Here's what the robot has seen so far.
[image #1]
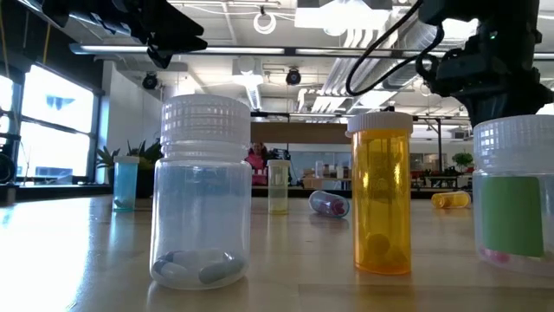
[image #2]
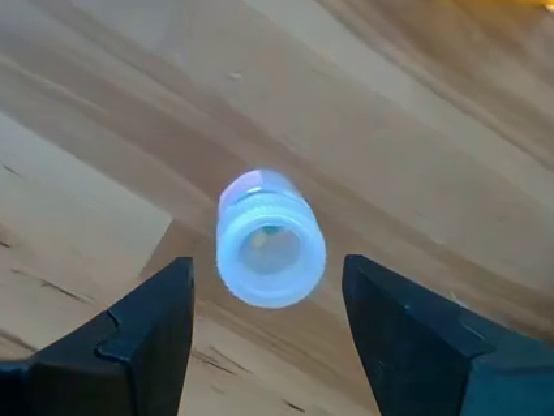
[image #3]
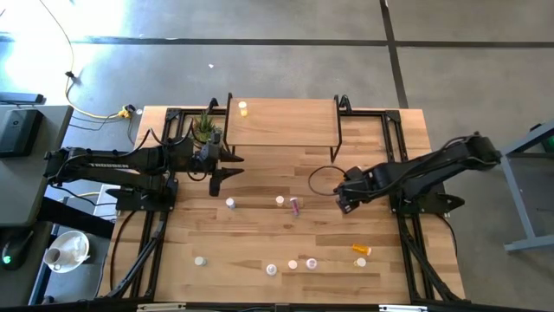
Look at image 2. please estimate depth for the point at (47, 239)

17.7 cm

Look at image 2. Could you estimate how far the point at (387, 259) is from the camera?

19.4 cm

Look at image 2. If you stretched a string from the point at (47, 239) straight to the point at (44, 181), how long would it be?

2.6 cm

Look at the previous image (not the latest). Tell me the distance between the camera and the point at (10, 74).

16.0 cm

